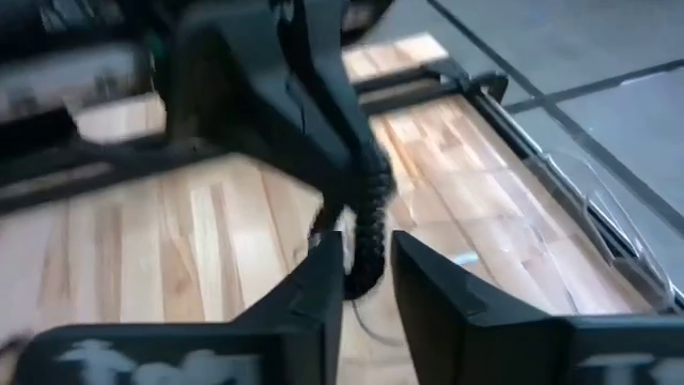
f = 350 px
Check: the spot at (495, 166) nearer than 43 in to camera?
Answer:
Yes
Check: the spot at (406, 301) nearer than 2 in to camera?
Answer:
No
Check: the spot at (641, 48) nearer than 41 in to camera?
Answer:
No
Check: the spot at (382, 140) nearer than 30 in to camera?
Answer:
Yes
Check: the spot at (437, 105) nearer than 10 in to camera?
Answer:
No
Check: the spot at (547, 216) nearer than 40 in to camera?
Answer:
Yes
